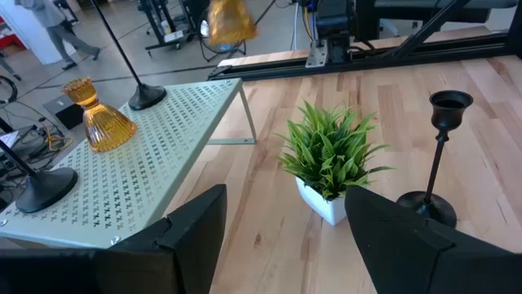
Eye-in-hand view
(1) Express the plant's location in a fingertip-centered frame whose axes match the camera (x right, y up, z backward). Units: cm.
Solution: (5.8, 2.3, -16.4)
